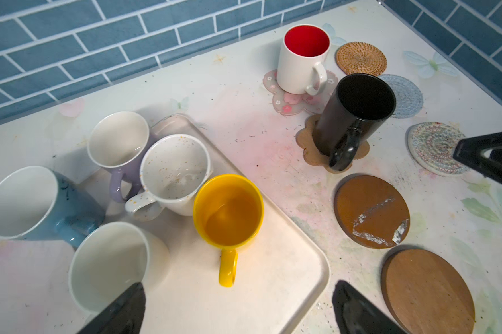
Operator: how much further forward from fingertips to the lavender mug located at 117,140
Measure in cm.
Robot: 24.8 cm
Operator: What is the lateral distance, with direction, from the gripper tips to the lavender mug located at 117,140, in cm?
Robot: 20.2 cm left
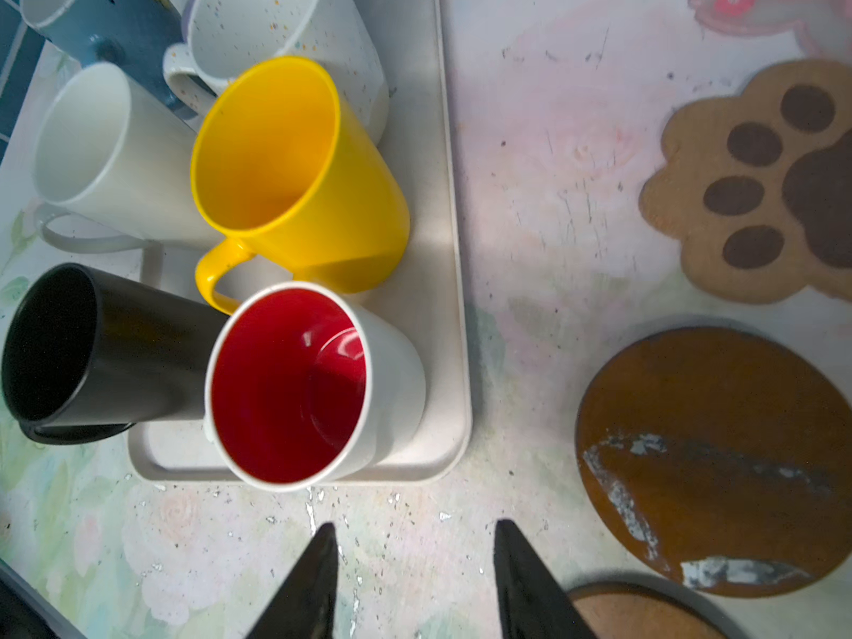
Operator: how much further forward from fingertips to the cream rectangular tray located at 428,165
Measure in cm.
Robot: 20.9 cm
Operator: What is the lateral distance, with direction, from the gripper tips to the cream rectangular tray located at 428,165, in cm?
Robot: 1.3 cm right
